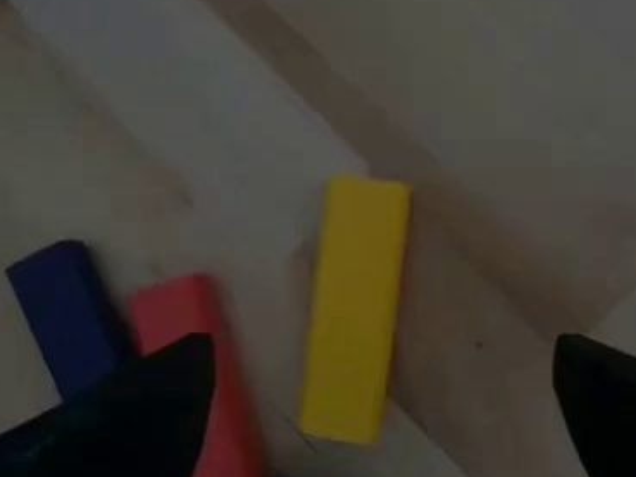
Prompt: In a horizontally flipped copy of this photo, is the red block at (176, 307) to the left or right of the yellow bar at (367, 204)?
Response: Right

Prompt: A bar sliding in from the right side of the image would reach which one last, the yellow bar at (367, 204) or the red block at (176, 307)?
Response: The red block

